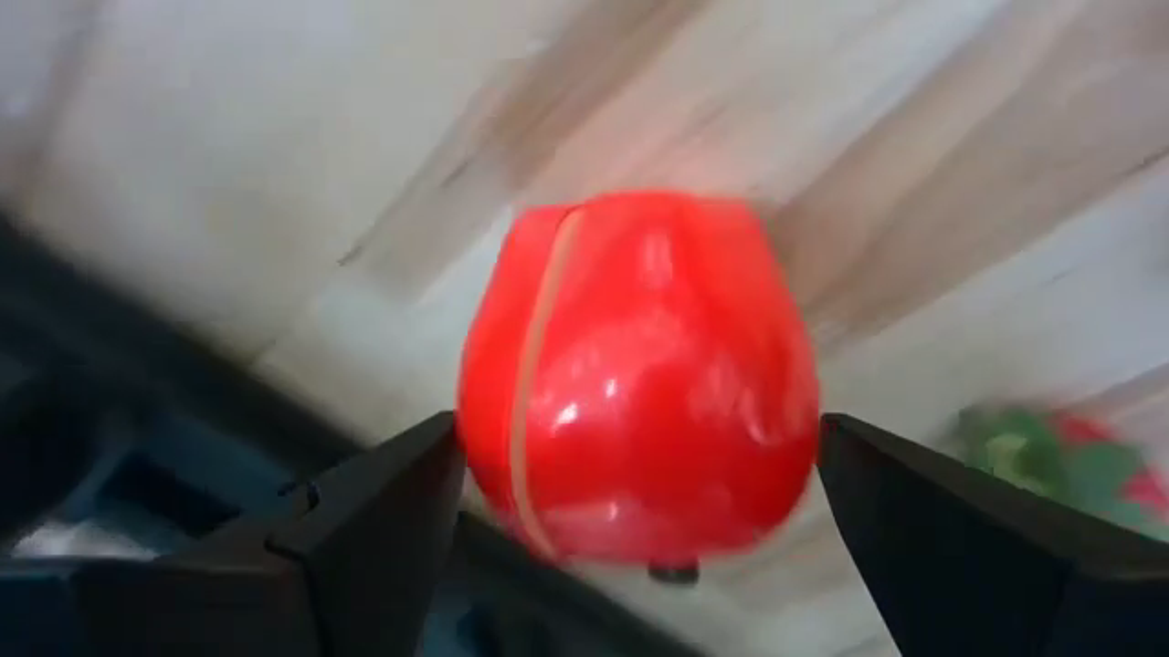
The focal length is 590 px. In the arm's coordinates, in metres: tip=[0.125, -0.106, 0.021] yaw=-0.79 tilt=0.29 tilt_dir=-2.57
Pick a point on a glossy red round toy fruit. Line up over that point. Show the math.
Glossy red round toy fruit: at (636, 373)
Going straight down, the gripper lands at: (644, 437)
Offset right in the picture ≈ -0.003 m
Offset up in the picture ≈ 0.025 m
Picture right, in the arm's axes = (cos(yaw), sin(yaw)) = (cos(-0.79), sin(-0.79)) = (0.704, -0.710)
Picture up, in the arm's axes = (-sin(yaw), cos(yaw)) = (0.710, 0.704)
Move = offset right · picture right + offset up · picture up = -0.003 · (0.704, -0.710) + 0.025 · (0.710, 0.704) = (0.016, 0.020) m
New position = tip + move = (0.125, -0.106) + (0.016, 0.020) = (0.141, -0.086) m
Distance to move = √(0.016² + 0.020²) = 0.026 m
Lined up before moving (within 0.02 m)? 0.026 ≥ 0.02, so no
